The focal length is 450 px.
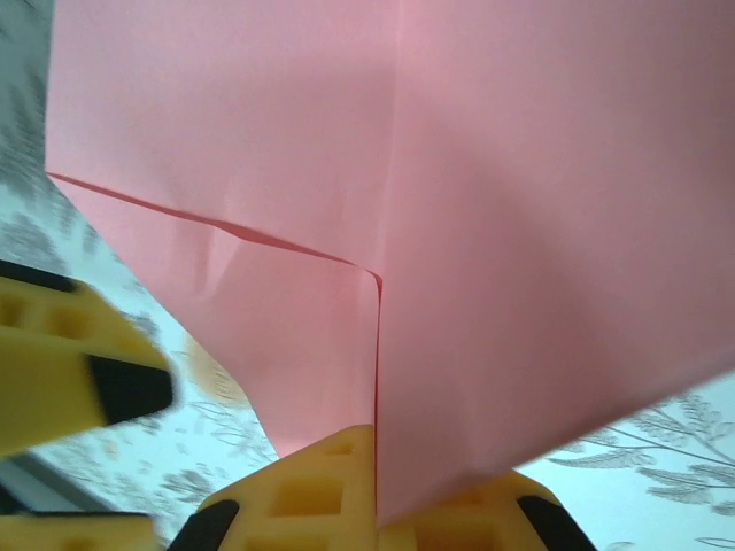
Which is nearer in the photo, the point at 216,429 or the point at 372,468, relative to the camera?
the point at 372,468

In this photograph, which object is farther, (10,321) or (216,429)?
(216,429)

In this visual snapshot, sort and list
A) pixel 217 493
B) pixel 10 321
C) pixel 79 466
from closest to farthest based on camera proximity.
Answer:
1. pixel 217 493
2. pixel 10 321
3. pixel 79 466

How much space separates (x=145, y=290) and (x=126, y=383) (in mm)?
96

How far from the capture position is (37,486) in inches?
10.76

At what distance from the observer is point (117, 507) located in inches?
9.56

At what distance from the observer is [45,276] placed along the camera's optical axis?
0.125 metres

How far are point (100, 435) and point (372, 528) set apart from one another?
240 millimetres

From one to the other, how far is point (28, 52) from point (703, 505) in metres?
0.317

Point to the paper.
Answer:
(459, 207)

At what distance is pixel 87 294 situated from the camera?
0.413ft

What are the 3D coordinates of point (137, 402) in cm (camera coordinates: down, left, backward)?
(3.5, 6.5, -12.3)

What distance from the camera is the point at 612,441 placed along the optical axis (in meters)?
0.135

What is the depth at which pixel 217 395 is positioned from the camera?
197 millimetres

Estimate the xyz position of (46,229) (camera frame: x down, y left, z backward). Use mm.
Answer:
(-23, 165, -225)

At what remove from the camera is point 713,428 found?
0.123 metres

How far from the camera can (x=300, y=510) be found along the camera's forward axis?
70 millimetres
